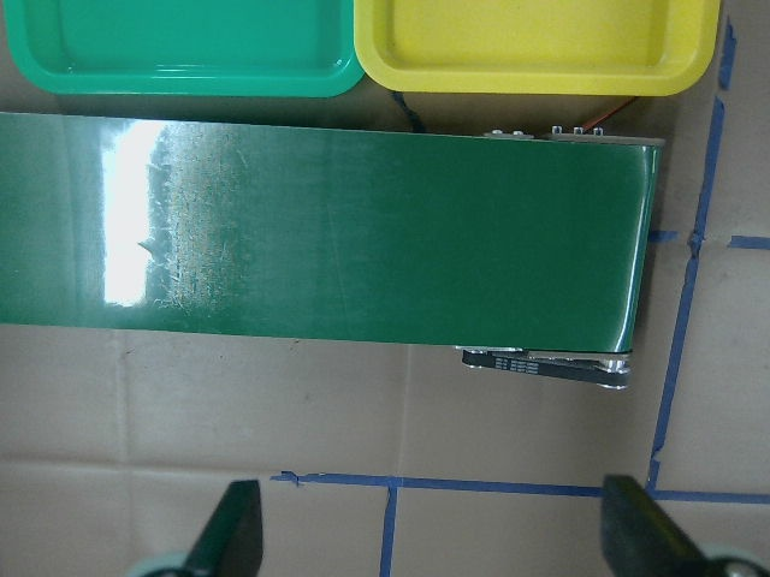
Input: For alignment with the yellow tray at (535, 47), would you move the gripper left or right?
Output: right
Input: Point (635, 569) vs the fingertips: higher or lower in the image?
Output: lower
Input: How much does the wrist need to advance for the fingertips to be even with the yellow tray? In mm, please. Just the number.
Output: 288
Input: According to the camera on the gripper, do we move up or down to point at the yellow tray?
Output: up
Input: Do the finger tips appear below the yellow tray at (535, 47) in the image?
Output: yes
